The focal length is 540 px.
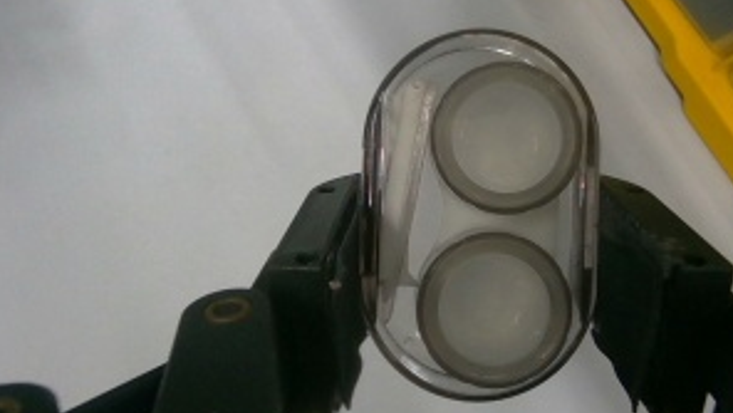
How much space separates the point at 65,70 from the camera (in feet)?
0.902

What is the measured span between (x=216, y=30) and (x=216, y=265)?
4.55 inches

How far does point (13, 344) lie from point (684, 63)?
334 millimetres

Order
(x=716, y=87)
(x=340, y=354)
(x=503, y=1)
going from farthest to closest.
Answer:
(x=503, y=1), (x=716, y=87), (x=340, y=354)

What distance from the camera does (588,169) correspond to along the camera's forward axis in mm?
81

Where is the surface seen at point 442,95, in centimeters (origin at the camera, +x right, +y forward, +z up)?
(1.2, 8.1, 1.7)

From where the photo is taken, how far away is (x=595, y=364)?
24.5cm

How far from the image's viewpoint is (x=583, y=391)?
245 mm

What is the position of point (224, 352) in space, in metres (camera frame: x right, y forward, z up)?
(-0.015, 0.061, -0.016)

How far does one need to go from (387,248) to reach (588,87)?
0.704ft

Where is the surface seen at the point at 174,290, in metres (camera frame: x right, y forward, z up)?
(-0.088, 0.261, -0.039)

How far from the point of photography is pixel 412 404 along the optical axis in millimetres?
249

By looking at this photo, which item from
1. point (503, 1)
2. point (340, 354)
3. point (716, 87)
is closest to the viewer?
point (340, 354)

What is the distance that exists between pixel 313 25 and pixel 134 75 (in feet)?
0.295

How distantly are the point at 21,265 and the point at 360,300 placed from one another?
0.784 feet

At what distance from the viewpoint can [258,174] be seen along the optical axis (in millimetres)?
264

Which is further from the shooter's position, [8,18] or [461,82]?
[8,18]

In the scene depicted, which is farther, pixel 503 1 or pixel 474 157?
pixel 503 1

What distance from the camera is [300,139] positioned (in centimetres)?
26.5

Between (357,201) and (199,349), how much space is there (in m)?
0.034

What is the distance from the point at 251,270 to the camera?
0.852ft

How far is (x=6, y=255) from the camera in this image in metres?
0.267

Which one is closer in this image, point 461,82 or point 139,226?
point 461,82
